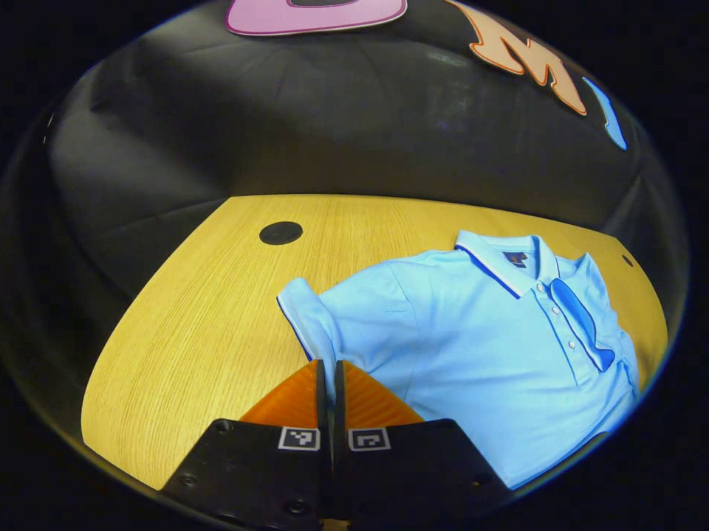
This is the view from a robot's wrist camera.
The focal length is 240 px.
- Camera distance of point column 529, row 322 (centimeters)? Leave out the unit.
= 17.8
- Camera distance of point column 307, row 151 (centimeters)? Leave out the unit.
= 30.9
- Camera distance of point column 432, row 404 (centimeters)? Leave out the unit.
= 12.3
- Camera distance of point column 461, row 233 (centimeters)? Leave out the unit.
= 28.4
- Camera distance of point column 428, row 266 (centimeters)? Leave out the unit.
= 23.4
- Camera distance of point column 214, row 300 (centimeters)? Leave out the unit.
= 17.4
